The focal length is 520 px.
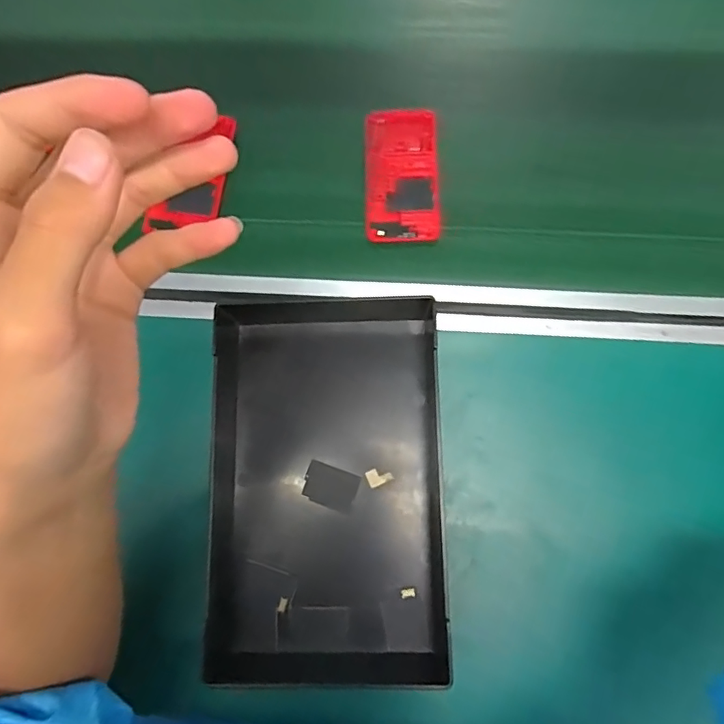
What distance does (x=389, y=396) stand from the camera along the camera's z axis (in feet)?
1.346

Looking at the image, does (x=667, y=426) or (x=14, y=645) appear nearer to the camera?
(x=14, y=645)

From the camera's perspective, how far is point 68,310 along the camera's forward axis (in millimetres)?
156

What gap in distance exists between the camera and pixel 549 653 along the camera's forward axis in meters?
0.376

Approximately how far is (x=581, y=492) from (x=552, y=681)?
13.6cm

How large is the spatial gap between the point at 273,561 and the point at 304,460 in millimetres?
78

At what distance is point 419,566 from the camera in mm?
381

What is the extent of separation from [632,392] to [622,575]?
5.54 inches

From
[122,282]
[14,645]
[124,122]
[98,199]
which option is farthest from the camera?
[14,645]

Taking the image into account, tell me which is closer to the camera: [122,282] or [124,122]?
[124,122]

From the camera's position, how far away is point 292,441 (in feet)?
1.339

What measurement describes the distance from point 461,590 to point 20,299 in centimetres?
35.3

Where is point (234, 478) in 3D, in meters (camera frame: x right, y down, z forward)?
(-0.099, 0.090, 0.398)

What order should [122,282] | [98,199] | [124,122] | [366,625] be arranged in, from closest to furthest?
1. [98,199]
2. [124,122]
3. [122,282]
4. [366,625]

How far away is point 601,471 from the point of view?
0.406 meters

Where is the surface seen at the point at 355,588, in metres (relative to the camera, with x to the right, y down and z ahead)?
(-0.005, 0.166, 0.379)

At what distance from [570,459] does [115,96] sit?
0.377m

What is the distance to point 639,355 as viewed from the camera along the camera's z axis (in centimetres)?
41.3

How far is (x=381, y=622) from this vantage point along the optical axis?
37.1 cm

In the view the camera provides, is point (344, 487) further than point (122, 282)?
Yes

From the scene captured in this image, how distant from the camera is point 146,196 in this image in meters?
0.217

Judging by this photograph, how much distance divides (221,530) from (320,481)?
3.31 inches

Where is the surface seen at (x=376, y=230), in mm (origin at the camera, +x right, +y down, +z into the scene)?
(12, -112, 438)
